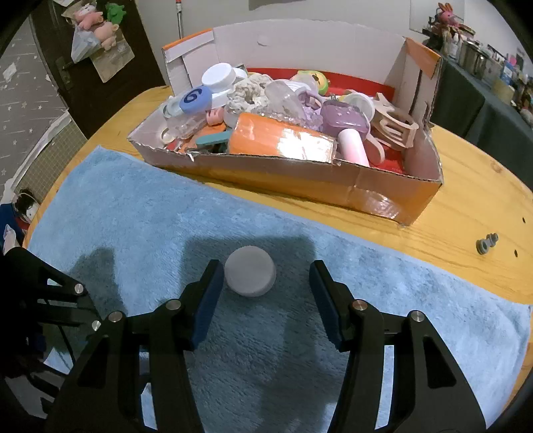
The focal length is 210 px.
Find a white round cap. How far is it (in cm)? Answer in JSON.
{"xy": [249, 275], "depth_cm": 11.7}
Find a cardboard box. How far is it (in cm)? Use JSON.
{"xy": [299, 181], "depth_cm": 13.3}
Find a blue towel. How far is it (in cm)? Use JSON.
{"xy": [133, 213], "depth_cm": 17.3}
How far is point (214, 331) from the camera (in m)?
0.11
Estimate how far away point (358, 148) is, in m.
0.12
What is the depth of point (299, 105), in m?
0.13
